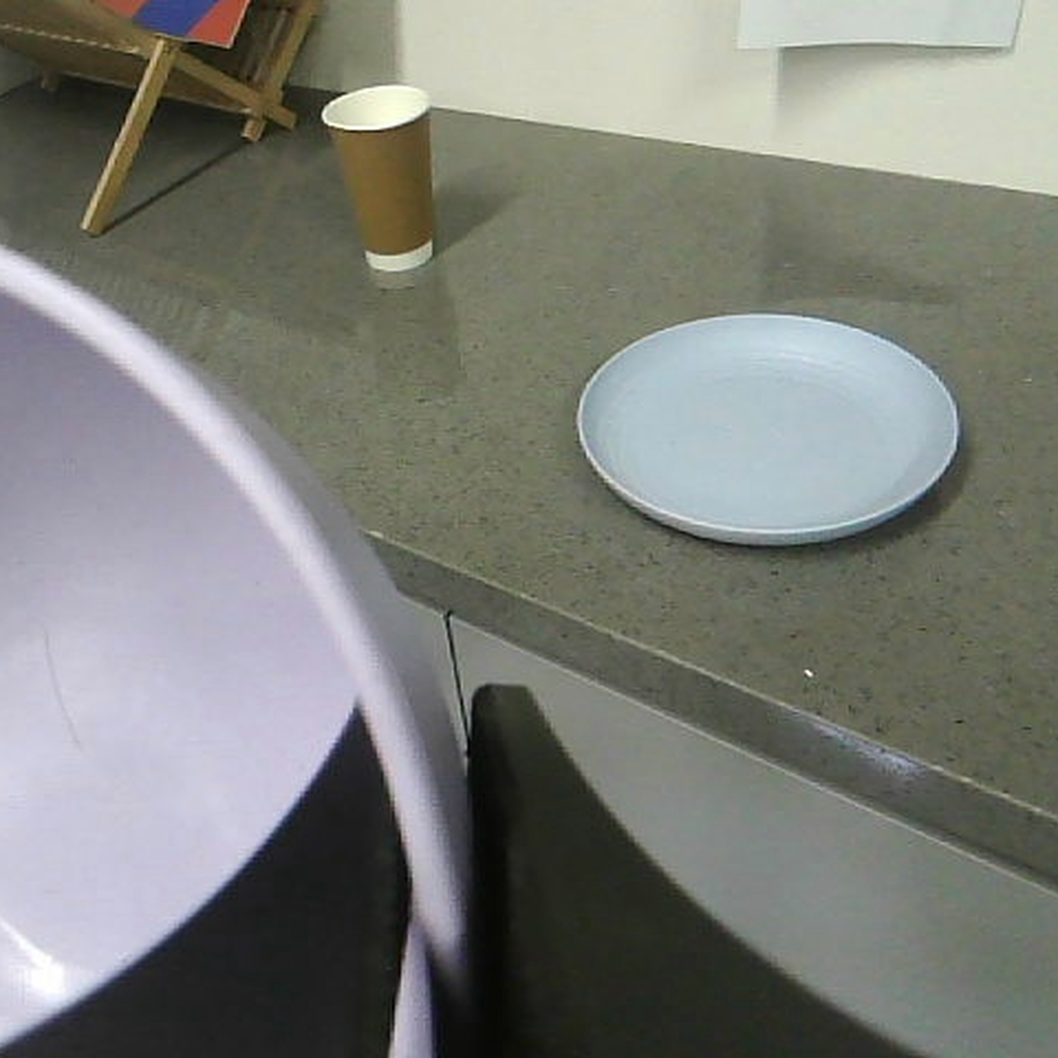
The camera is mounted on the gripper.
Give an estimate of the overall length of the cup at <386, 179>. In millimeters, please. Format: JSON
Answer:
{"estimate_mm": 152}
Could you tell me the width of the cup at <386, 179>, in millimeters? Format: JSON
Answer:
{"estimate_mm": 73}
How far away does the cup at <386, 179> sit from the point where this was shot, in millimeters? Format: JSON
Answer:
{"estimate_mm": 879}
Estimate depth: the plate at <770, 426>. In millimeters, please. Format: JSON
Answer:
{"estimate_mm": 699}
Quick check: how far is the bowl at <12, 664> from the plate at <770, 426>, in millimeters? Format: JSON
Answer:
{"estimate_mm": 608}
